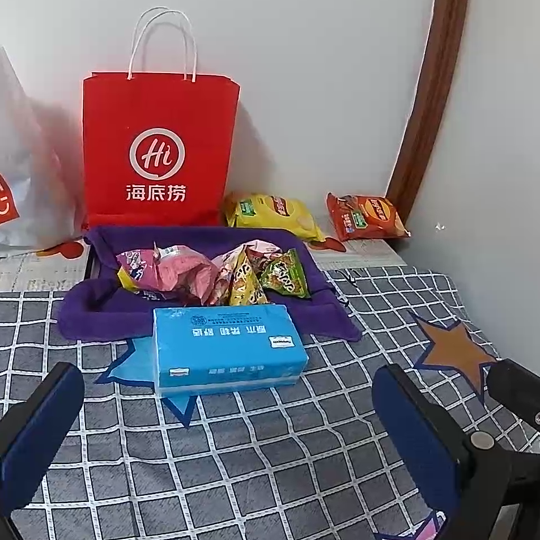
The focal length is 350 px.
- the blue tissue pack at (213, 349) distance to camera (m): 0.339
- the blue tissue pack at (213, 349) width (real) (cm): 9.3
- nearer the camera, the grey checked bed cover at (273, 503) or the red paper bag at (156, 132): grey checked bed cover
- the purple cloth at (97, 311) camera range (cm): 38.1
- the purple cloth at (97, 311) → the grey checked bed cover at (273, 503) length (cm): 27.8
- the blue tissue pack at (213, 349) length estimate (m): 0.154
